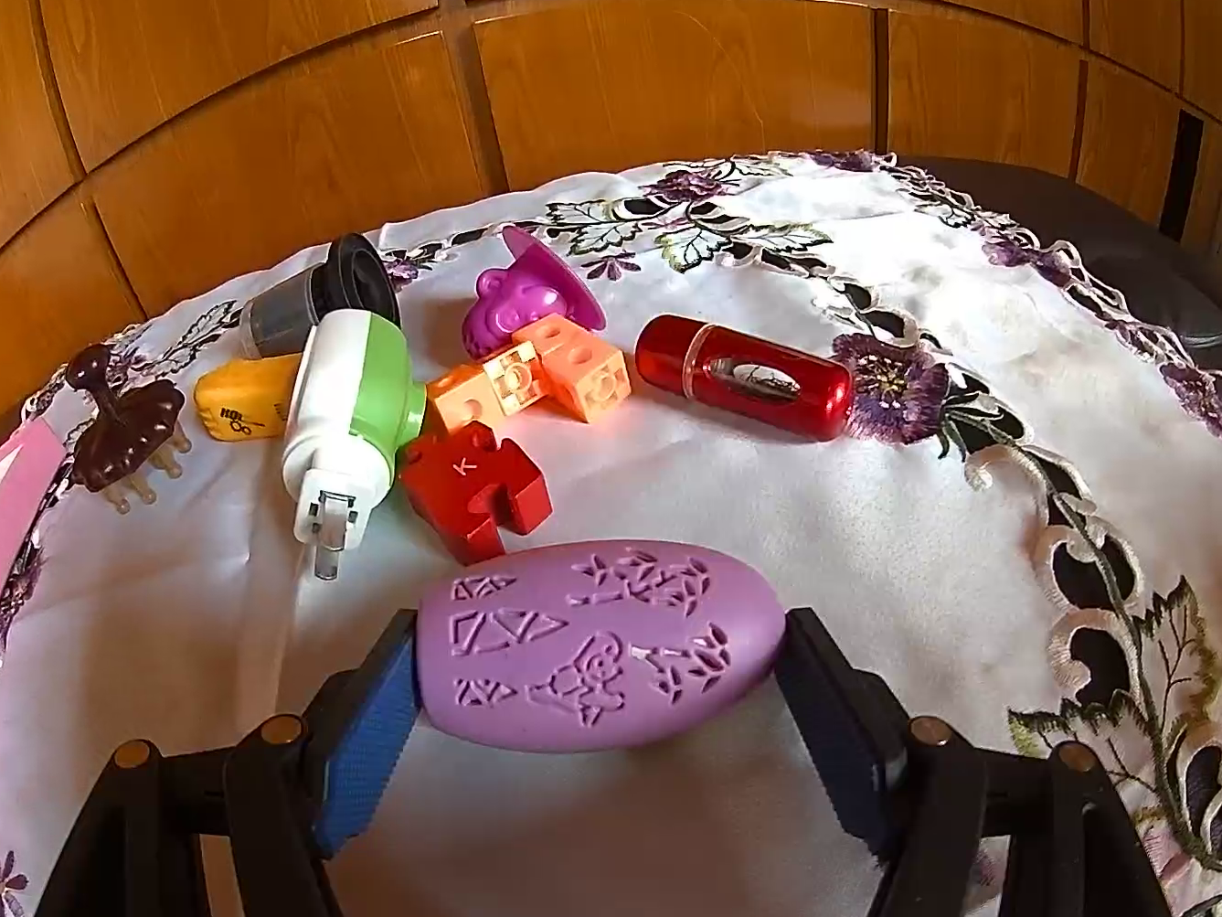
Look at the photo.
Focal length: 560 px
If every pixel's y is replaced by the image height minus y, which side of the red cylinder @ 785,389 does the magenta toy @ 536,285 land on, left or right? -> left
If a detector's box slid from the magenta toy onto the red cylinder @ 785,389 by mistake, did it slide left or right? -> right
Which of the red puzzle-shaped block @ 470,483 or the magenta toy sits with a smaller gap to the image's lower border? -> the red puzzle-shaped block
